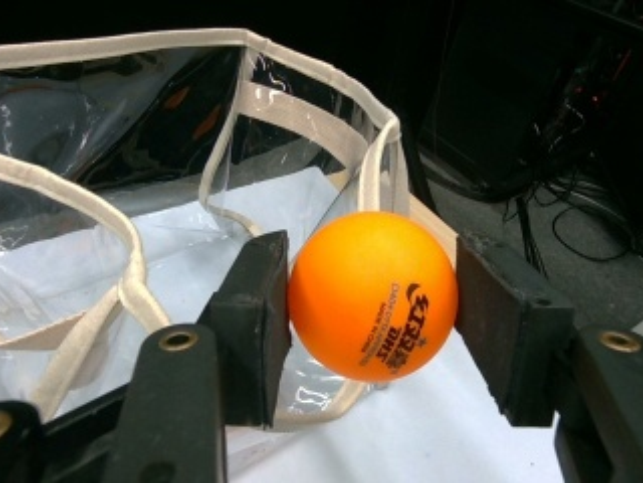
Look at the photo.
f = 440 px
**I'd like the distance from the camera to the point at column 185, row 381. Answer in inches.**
2.3 in.

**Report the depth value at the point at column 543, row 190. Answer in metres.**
1.690 m.

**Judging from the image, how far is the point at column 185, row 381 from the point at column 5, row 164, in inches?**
6.9 in.

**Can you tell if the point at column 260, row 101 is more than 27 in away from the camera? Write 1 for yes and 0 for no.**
0

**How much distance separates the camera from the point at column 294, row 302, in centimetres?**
9.1 cm.

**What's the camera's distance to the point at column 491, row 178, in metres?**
1.583 m.

